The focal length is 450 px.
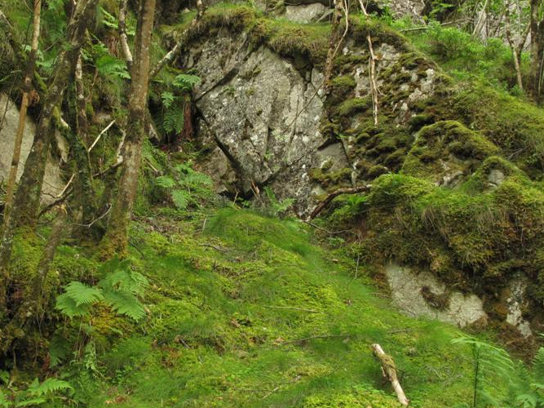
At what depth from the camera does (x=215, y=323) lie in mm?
4632

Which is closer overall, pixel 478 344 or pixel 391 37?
pixel 478 344

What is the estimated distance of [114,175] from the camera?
5.22 meters

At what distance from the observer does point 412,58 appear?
8.37m

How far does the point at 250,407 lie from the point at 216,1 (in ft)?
39.8

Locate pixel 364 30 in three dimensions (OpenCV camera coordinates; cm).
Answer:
(186, -352, 903)

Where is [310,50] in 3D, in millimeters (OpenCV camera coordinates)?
(789, -3252, 9328)

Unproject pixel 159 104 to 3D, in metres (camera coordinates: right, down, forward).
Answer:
(-2.59, -2.28, 9.89)

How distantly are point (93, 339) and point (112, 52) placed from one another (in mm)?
6235

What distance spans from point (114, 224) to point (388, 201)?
3905 millimetres

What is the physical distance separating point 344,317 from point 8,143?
491 cm

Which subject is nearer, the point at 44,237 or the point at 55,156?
the point at 44,237

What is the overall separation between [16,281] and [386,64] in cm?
742

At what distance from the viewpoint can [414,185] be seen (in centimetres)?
658

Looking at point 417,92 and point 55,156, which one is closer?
point 55,156

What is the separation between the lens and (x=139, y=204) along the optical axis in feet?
24.2

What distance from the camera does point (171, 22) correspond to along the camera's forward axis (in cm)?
1178

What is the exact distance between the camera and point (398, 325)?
521cm

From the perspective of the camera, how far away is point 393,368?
4002 millimetres

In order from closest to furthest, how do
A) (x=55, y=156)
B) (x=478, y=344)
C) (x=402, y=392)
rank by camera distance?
(x=478, y=344) < (x=402, y=392) < (x=55, y=156)

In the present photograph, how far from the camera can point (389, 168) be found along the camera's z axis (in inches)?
297

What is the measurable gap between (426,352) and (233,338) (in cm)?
186

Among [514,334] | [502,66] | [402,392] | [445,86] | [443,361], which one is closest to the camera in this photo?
[402,392]
